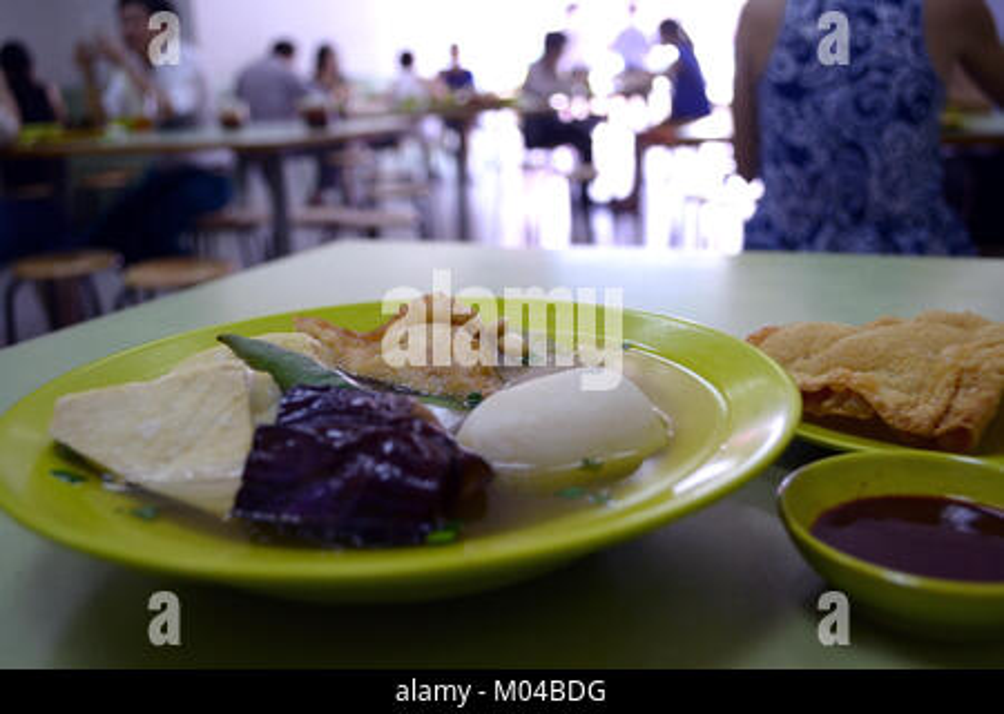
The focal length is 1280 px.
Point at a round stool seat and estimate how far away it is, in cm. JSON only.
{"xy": [175, 273], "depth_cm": 361.3}
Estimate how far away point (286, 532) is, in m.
1.294
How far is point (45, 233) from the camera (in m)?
4.381
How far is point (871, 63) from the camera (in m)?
2.447
